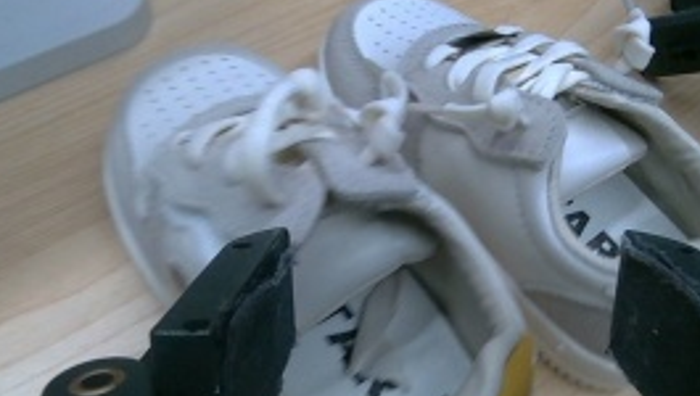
Compute the depth of the point at (548, 117) in camera coordinates. Report lengths in centimeters. 14.2 cm.
From where this photo was taken, how far away is the point at (381, 188), in centimeters? 13.5 cm.
What's the z-distance of the point at (143, 62) from the camera, in centimeters? 23.2 cm.
I want to know how far the point at (265, 146) is from the camera. Report lengths in centimeters. 13.2 cm.
Need to know the nearer one: the point at (30, 3) or the point at (212, 99). The point at (212, 99).
What's the camera's distance to the point at (548, 386), in centimeters? 16.8 cm.
Work out how far the point at (548, 117) is from the point at (265, 146). Report lengths in centimeters. 7.0 cm.
